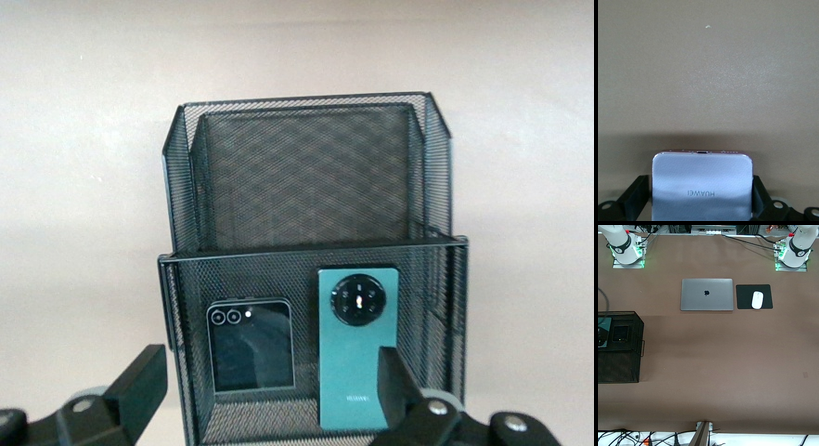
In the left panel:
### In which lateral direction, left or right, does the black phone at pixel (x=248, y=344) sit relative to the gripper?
Left.

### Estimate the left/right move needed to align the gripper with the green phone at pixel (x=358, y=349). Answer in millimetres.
Right 64 millimetres.

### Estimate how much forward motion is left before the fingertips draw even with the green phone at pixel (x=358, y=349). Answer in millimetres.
143 millimetres.

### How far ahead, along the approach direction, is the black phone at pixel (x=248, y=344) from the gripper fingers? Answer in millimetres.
141 millimetres.

